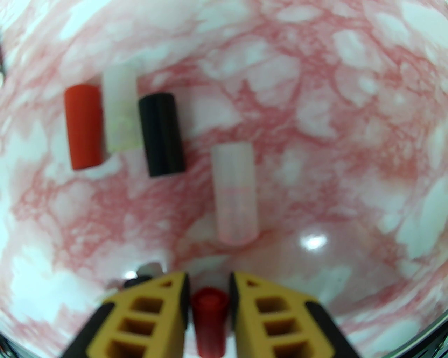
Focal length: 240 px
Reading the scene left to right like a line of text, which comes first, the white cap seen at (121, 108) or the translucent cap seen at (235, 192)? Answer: the white cap
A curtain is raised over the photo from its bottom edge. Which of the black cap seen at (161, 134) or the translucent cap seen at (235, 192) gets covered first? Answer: the translucent cap
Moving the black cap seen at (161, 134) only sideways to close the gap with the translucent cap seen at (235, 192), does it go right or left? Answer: right
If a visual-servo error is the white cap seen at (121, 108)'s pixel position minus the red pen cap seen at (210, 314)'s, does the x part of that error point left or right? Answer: left
